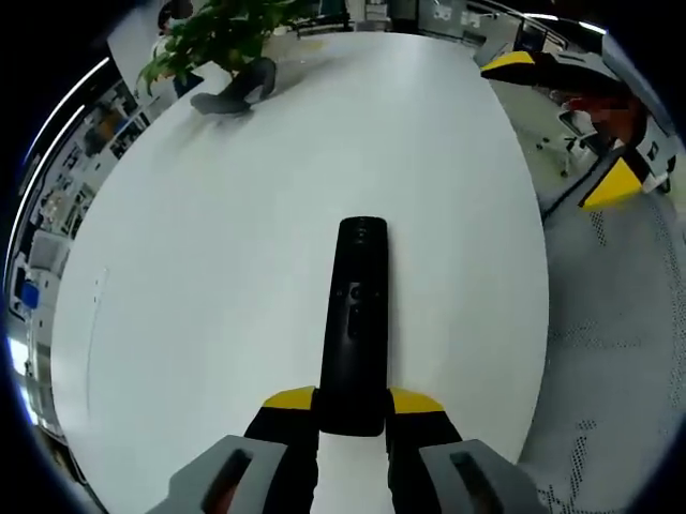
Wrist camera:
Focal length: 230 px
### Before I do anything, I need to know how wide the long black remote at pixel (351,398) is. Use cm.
3.4 centimetres.

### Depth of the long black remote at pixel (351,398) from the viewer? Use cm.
10.1 centimetres.

